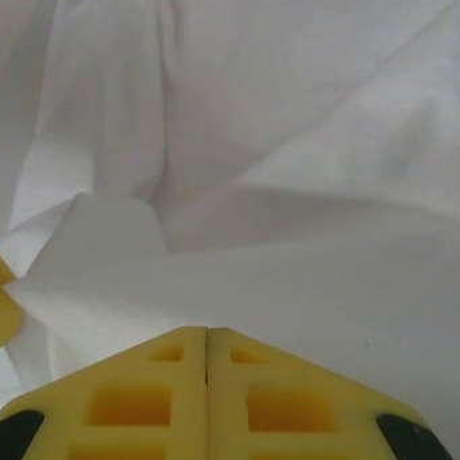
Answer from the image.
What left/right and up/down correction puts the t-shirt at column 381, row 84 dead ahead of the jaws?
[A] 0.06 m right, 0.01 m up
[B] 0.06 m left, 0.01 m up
[A] 0.06 m right, 0.01 m up
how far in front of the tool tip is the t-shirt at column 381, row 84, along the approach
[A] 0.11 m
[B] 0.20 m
[A] 0.11 m
